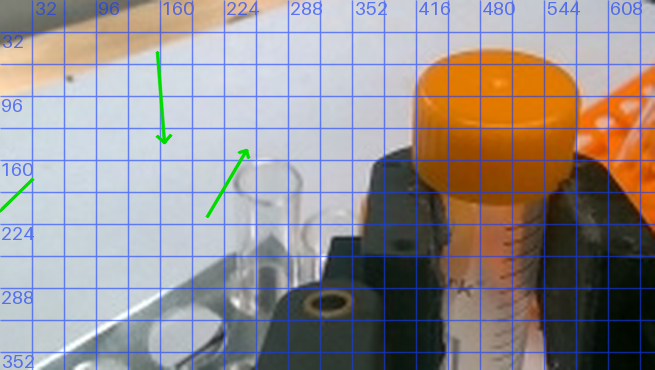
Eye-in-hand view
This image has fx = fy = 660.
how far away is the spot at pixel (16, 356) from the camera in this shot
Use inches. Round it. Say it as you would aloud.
Ten inches
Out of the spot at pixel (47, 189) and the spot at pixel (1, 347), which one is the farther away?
The spot at pixel (47, 189)
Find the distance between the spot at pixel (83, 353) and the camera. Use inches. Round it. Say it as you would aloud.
Six inches
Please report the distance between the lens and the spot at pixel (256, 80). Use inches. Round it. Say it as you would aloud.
Sixteen inches
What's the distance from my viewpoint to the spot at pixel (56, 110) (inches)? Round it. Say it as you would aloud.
Fifteen inches
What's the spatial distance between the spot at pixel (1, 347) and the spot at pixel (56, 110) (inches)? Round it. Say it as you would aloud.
Six inches
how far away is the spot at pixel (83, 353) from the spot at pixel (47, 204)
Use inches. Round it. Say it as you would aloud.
Seven inches
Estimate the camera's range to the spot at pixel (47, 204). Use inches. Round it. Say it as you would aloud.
Twelve inches
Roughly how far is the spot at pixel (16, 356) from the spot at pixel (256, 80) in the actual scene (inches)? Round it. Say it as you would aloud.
Eight inches
